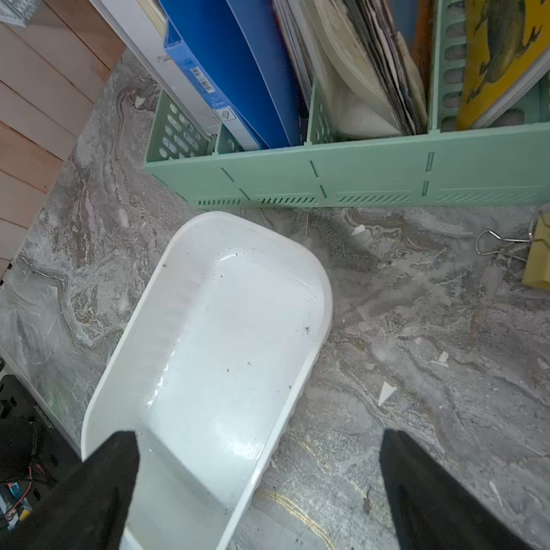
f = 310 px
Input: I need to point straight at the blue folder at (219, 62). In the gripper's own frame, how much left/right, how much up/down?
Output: left 2.8cm; up 11.1cm
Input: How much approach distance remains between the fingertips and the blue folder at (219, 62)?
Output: 16.6cm
